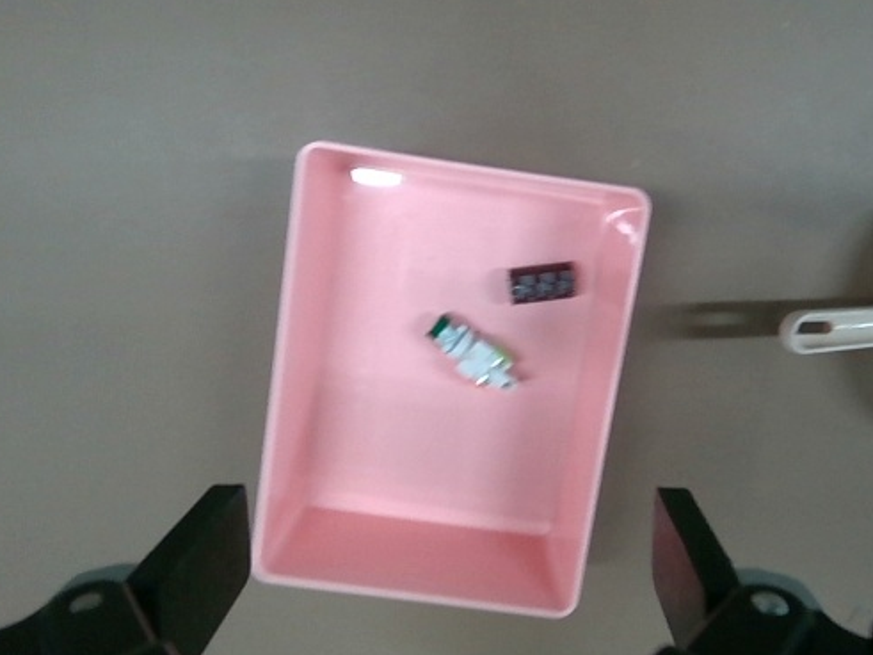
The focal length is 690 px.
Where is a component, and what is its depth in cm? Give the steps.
Pixel: (473, 351)
Endpoints: (433, 327), (515, 384)
Span in pixels = sqrt((515 - 433)^2 + (384 - 327)^2) = 100 px
Physical span ≈ 8.3 cm
Depth = focal length * physical span / span in pixels = 690 * 8.3 / 100 = 57.3 cm
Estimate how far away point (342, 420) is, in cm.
58.8
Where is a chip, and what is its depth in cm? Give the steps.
Pixel: (539, 282)
Endpoints: (508, 287), (577, 279)
Span in pixels = sqrt((577 - 508)^2 + (287 - 279)^2) = 69 px
Physical span ≈ 5.6 cm
Depth = focal length * physical span / span in pixels = 690 * 5.6 / 69 = 56.0 cm
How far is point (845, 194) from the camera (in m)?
0.584
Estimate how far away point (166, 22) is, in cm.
54.3
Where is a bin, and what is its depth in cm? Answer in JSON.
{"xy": [363, 456], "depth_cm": 59.3}
